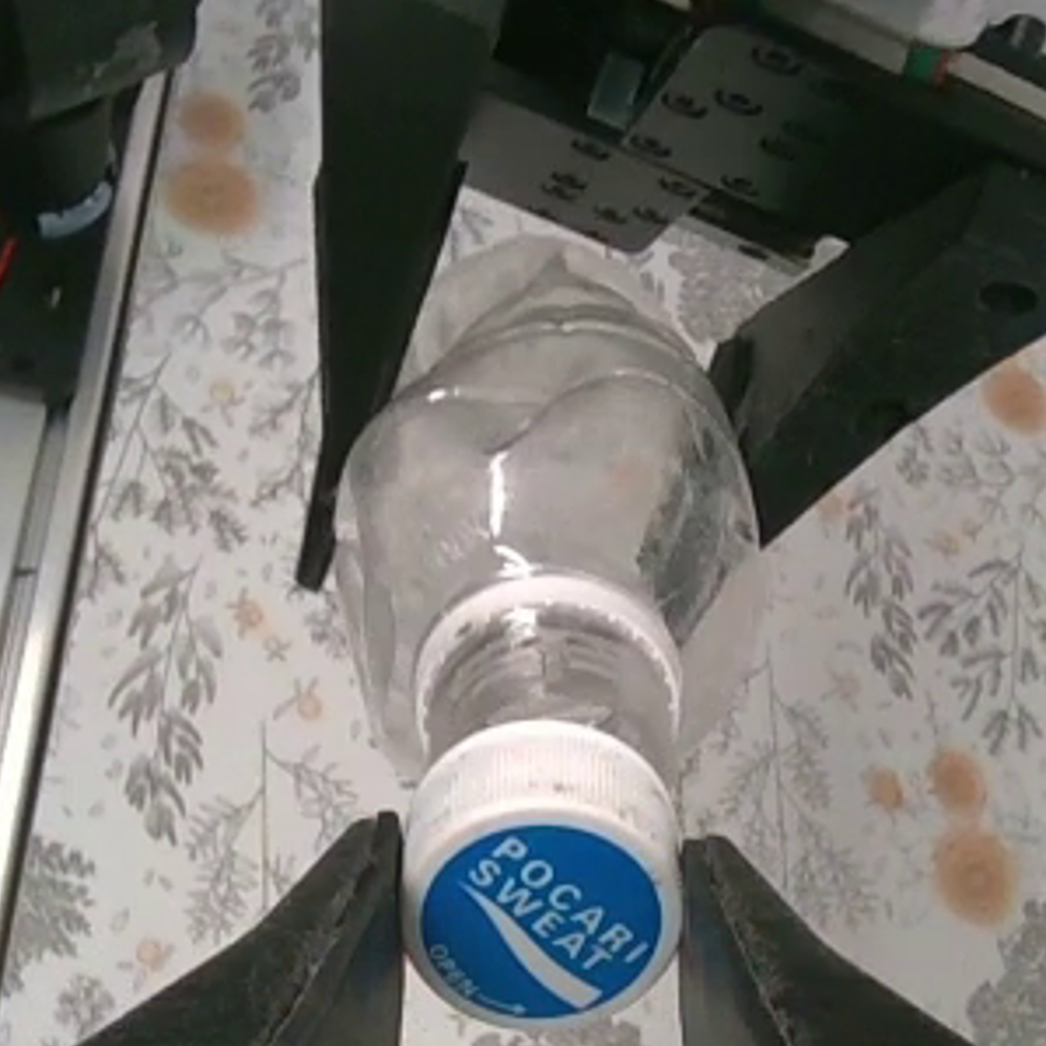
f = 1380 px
Cropping away the upper part of the picture bit by bit, which of the small cap at (543, 830) or the bottle at (550, 578) is the last to remain? the small cap
If an opening were sized for the bottle at (550, 578) but the small cap at (543, 830) needed to pass through, would it be too wide or too narrow? too wide
Which one would leave less free room on a small plate if set down on it, the small cap at (543, 830) or the bottle at (550, 578)? the bottle
